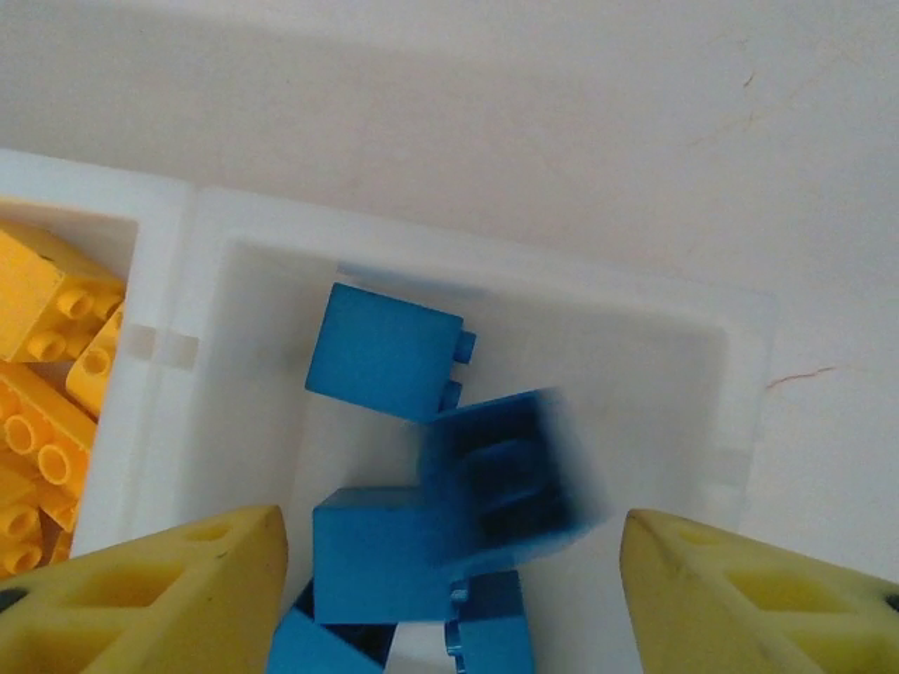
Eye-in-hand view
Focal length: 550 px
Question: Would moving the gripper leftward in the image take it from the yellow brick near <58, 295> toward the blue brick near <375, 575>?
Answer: No.

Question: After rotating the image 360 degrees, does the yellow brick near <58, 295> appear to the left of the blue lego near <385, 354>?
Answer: Yes.

